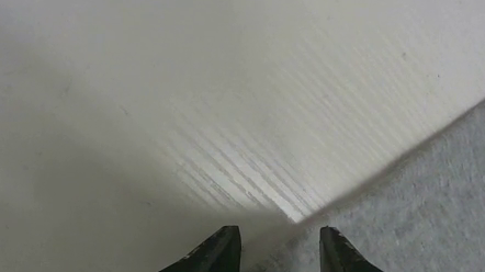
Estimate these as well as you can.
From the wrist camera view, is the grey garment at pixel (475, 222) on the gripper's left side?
no
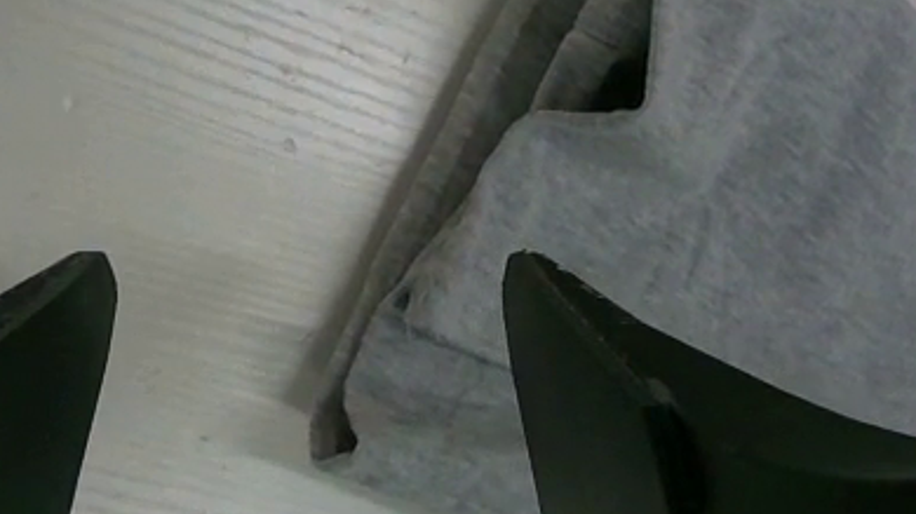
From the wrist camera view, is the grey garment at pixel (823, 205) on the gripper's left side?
no
